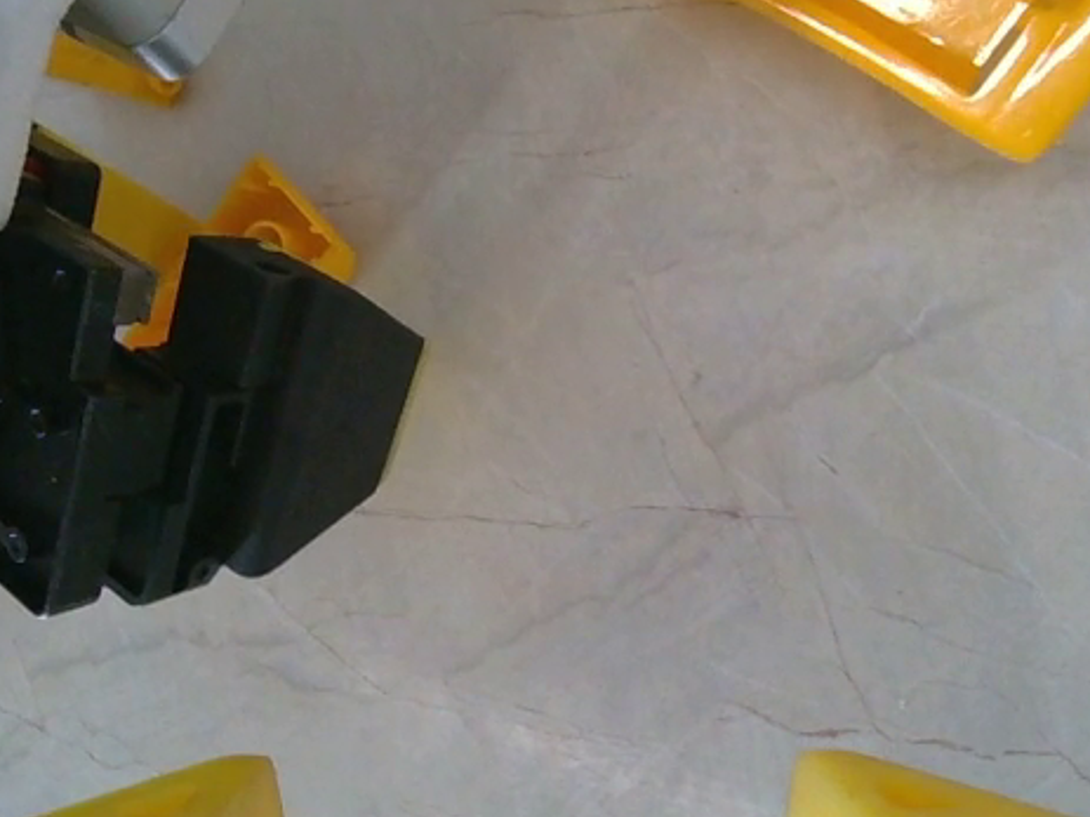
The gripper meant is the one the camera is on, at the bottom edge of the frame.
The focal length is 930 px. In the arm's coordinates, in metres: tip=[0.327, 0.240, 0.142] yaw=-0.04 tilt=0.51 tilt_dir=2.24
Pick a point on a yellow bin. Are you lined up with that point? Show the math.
Yellow bin: pixel (989, 1)
Spot straight below the gripper: (718, 561)
Offset right in the image ≈ 0.048 m
Offset up in the image ≈ 0.100 m
Image right, in the arm's axes = (cos(yaw), sin(yaw)) = (cos(-0.04), sin(-0.04)) = (0.999, -0.040)
Image up, in the arm's axes = (-sin(yaw), cos(yaw)) = (0.040, 0.999)
Move = offset right × image right + offset up × image up = 0.048 × (0.999, -0.040) + 0.100 × (0.040, 0.999) = (0.052, 0.098) m
Target = tip + move = (0.327, 0.240) + (0.052, 0.098) = (0.379, 0.338) m
Distance to move = √(0.052² + 0.098²) = 0.111 m
Lined up (within 0.02 m)? 0.111 ≥ 0.02, so no
